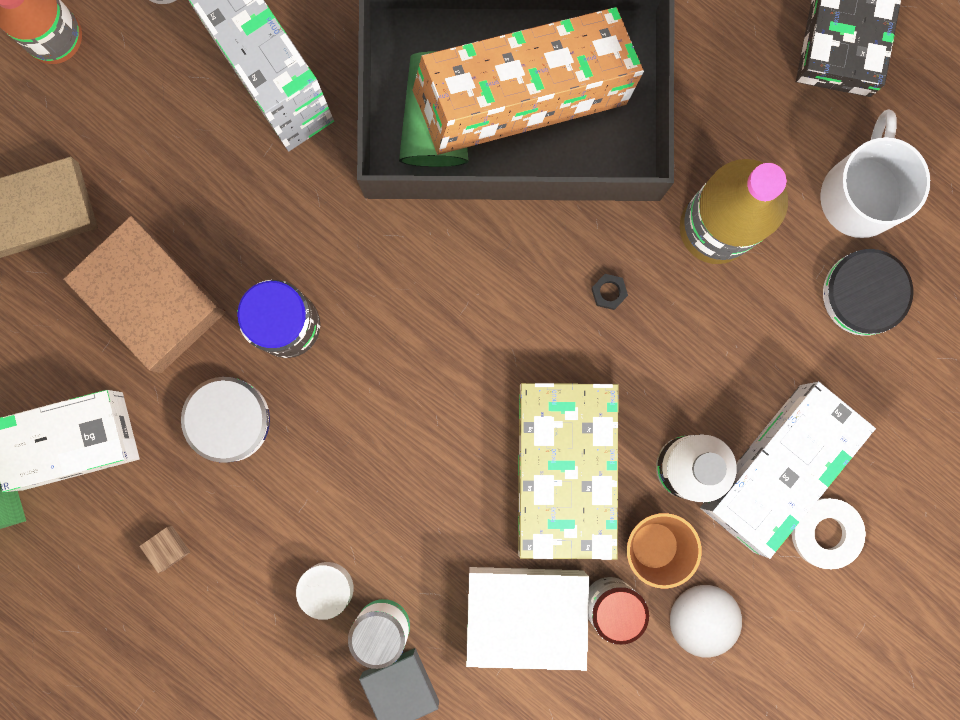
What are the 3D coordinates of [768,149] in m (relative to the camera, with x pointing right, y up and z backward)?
(0.294, 0.214, -1.737)

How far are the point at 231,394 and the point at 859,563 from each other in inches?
25.64

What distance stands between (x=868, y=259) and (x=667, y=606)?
401 millimetres

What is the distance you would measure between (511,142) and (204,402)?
1.329ft

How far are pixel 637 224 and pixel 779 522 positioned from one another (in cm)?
33.7

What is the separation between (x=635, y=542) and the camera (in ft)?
5.617

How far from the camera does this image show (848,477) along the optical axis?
5.645ft

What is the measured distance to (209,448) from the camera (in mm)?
1684

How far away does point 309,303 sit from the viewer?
163.8cm

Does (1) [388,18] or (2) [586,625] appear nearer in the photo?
(2) [586,625]

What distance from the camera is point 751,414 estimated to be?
1723 mm

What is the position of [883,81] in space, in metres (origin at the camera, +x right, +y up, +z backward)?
(0.397, 0.274, -1.679)

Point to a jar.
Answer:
(278, 319)

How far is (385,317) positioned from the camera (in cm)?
172.6

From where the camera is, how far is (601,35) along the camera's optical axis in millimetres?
1653

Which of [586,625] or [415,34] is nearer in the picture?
[586,625]

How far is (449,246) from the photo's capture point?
5.677 feet

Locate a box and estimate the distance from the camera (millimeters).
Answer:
(789,468), 1625 millimeters
